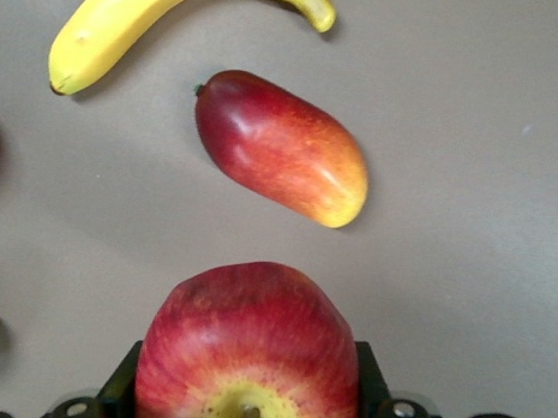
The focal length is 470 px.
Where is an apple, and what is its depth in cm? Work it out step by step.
Location: (246, 371)
Opposite edges: (137, 373), (357, 373)
Span in the image = 357 - 137 = 220 px
True span: about 5.9 cm
Depth = focal length * true span / span in the image = 470 * 5.9 / 220 = 12.6 cm
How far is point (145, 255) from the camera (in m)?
0.33
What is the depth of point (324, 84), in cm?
31.3
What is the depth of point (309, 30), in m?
0.31
